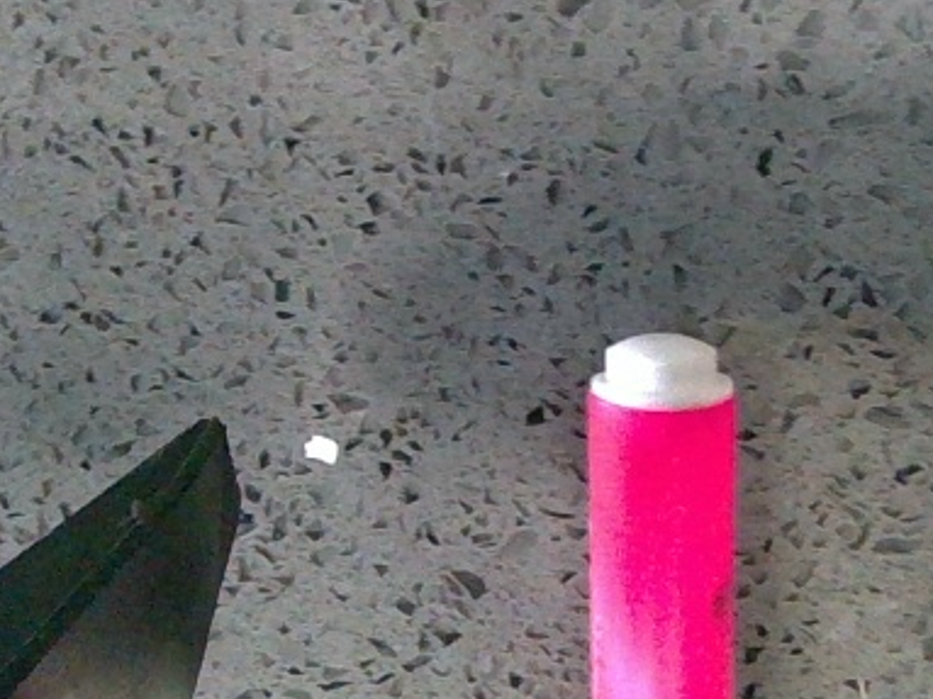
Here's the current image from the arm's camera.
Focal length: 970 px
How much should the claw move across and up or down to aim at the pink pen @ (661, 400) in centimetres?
right 0.4 cm; up 0.9 cm
